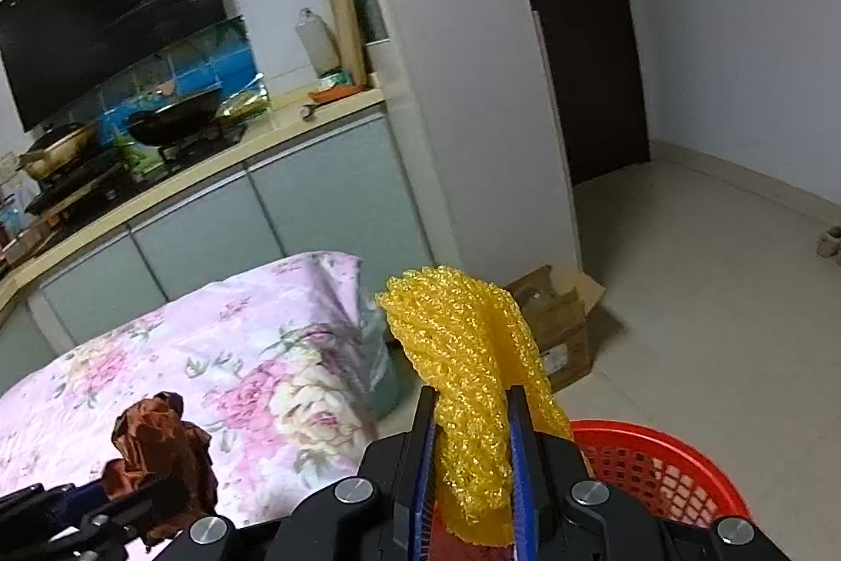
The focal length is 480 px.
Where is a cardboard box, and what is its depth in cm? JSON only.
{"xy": [555, 301], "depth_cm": 108.9}
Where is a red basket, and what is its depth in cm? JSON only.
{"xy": [640, 461], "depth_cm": 28.7}
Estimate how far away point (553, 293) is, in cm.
118.6
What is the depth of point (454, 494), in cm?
9.5
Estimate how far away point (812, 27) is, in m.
1.14
